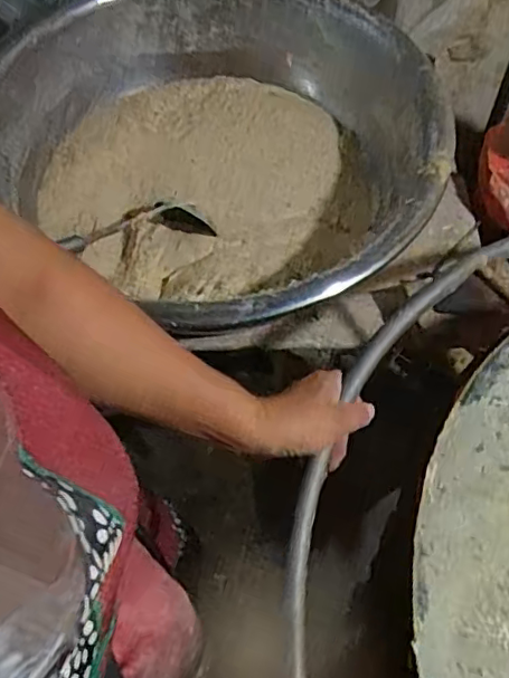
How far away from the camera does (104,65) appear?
0.94m

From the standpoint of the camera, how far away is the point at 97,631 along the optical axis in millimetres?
258

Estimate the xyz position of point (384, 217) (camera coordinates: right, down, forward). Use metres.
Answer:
(0.180, -0.169, 0.863)

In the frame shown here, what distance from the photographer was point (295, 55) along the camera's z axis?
0.96 meters

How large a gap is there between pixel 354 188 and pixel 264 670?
2.831 feet

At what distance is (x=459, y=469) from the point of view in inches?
20.09

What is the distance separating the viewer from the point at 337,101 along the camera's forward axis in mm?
943

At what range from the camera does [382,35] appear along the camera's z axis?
86.1 centimetres

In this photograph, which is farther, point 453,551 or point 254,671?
point 254,671

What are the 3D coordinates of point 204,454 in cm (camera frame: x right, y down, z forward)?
(-10.7, 24.4, 135.4)

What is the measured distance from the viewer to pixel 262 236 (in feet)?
2.77

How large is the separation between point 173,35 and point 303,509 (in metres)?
0.78

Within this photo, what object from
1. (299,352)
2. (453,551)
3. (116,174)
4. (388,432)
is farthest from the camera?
(388,432)

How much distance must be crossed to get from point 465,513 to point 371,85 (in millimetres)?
632

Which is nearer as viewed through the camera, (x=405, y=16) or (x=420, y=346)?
(x=405, y=16)

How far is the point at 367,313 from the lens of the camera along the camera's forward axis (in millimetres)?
817

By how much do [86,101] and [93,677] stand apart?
84.9 cm

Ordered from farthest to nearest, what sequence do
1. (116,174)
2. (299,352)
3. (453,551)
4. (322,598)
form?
(322,598)
(116,174)
(299,352)
(453,551)

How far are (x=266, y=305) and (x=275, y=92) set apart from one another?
518 mm

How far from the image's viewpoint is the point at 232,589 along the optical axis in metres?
1.27

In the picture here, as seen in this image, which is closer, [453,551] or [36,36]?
[453,551]

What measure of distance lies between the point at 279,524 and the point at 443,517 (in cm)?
85.7

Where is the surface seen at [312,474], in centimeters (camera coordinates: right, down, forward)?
(4.6, 10.7, 50.7)
